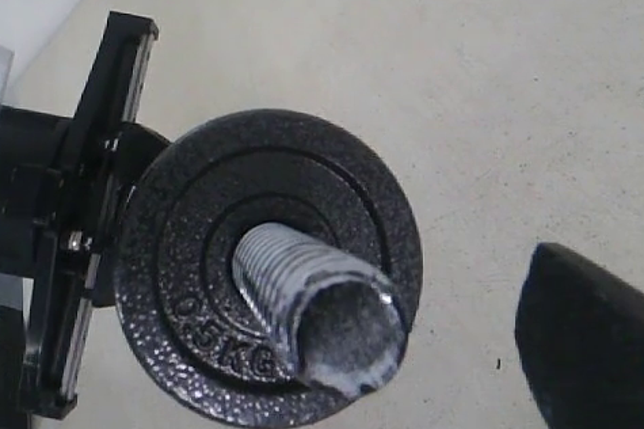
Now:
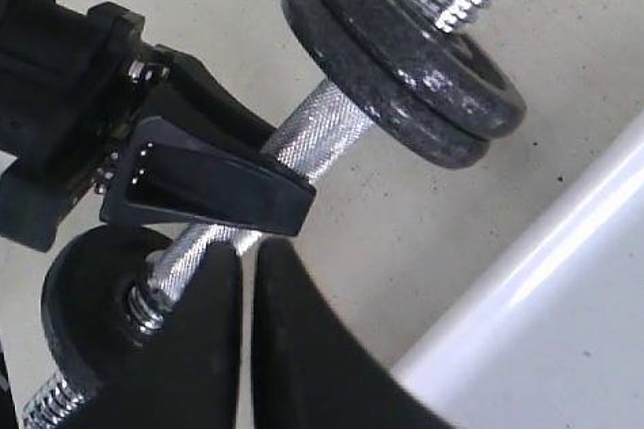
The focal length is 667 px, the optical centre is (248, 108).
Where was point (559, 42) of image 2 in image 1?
hidden
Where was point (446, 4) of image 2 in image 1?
moved
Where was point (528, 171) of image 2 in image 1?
hidden
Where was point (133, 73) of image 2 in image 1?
moved
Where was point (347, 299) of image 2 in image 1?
out of view
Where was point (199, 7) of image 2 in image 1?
hidden
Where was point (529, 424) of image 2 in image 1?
out of view
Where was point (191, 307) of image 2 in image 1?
on the gripper
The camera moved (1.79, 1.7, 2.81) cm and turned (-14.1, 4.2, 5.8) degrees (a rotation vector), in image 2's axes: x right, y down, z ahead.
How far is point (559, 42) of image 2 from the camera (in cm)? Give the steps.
Match in image 1: hidden, so can't triangulate
Estimated depth ≈ 25.5 cm
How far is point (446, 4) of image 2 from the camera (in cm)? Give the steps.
Match in image 1: it moved, so can't triangulate
Estimated depth ≈ 18.8 cm
